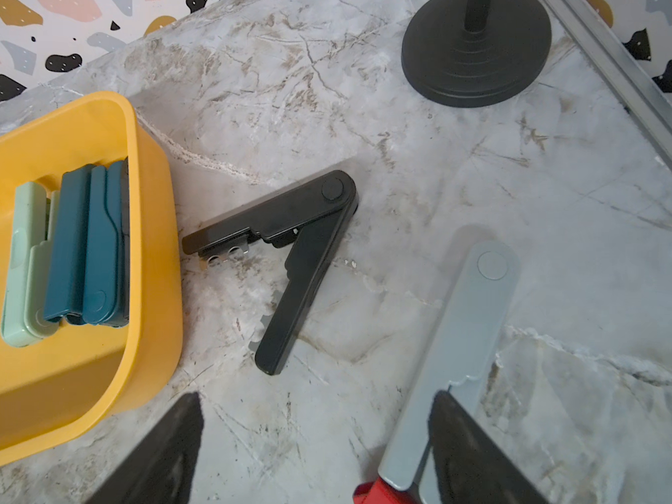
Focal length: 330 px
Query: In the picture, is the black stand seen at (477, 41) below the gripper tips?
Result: No.
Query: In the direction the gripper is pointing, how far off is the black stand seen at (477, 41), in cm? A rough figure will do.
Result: The black stand seen at (477, 41) is 23 cm ahead.
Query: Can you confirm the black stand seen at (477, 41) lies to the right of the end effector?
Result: yes
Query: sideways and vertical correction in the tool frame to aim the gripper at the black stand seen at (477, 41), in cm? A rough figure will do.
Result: Aligning the claw with the black stand seen at (477, 41) in gripper coordinates takes 13 cm right and 9 cm up.
